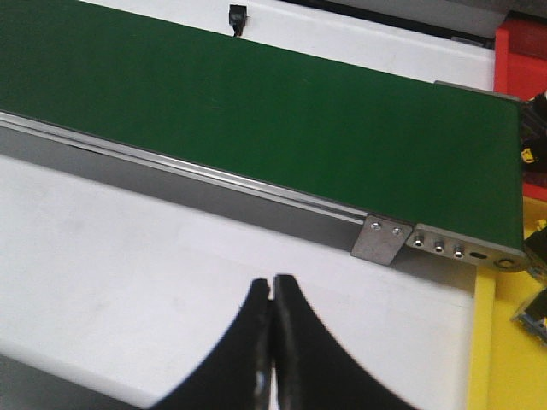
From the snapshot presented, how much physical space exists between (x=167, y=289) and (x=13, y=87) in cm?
21.3

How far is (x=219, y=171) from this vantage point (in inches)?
12.54

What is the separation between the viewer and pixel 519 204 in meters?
0.31

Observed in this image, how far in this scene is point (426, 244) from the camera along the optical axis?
30.3 centimetres

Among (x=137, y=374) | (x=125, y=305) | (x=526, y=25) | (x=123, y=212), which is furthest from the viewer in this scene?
(x=526, y=25)

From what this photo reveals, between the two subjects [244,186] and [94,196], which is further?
[94,196]

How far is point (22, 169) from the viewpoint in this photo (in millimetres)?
396

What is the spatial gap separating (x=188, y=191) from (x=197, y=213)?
27 mm

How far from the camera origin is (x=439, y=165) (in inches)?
12.93

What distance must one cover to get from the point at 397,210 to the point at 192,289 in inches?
6.72

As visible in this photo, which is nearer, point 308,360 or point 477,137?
point 308,360

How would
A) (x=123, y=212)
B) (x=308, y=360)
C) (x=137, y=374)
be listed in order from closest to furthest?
1. (x=308, y=360)
2. (x=137, y=374)
3. (x=123, y=212)

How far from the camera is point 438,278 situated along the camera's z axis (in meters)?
0.35

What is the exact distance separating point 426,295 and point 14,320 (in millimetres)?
321

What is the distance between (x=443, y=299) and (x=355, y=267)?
73 mm

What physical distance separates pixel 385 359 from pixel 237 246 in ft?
0.48

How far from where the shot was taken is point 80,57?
0.38m

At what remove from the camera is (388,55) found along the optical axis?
1.635ft

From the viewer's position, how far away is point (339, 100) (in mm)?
361

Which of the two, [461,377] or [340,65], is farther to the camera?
[340,65]

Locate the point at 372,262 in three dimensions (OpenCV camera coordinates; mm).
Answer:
(86, 57, 357)

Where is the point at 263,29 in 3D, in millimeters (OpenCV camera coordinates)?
(-9, -202, 516)

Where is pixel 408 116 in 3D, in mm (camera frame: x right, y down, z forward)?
(115, -66, 354)
